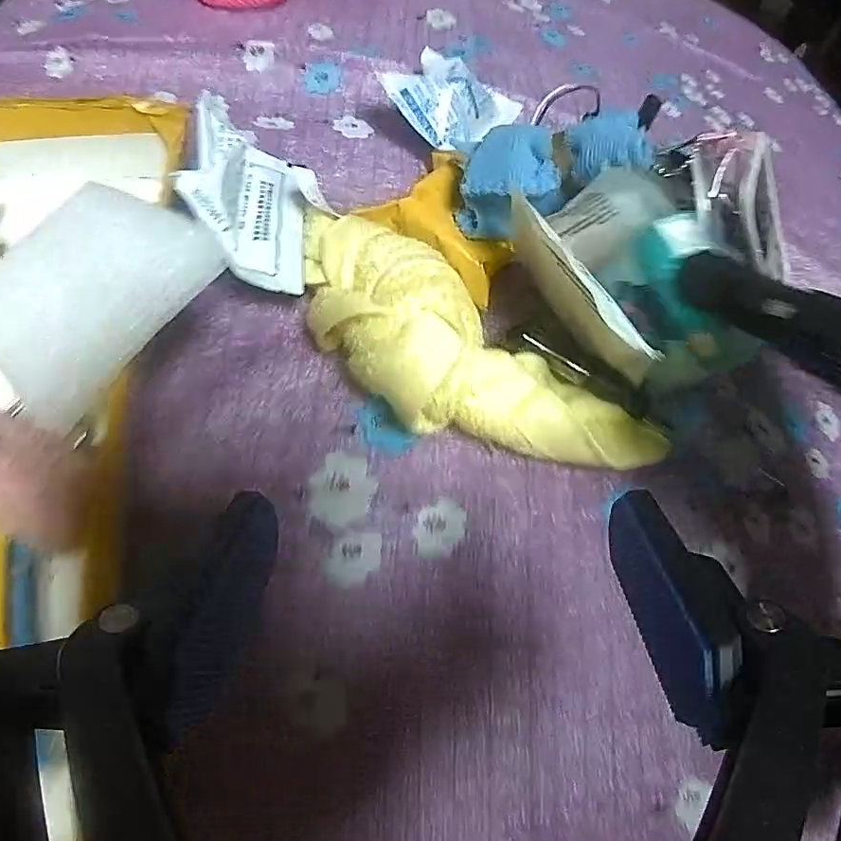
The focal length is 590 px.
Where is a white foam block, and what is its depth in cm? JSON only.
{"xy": [84, 293], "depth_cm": 12.6}
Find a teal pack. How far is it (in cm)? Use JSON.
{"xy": [671, 293], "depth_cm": 17.4}
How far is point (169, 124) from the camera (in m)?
0.212
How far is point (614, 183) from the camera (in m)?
0.194
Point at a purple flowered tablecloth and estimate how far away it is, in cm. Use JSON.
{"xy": [492, 672], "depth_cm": 16.1}
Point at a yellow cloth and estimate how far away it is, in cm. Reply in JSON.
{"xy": [443, 349], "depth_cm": 18.2}
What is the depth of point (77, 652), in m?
0.062
